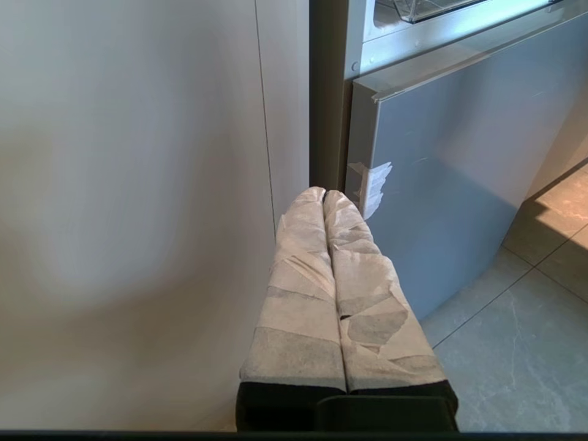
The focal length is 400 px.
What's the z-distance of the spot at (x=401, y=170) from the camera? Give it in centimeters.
Around 55.2 centimeters.
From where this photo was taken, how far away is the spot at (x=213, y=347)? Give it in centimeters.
Roughly 66.1 centimeters.
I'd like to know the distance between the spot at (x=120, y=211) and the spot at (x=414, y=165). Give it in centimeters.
Approximately 38.8 centimeters.
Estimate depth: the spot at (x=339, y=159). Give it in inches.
It's about 21.2 inches away.
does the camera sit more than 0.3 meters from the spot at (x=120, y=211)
yes
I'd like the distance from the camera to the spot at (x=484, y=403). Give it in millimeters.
About 938 millimeters from the camera.
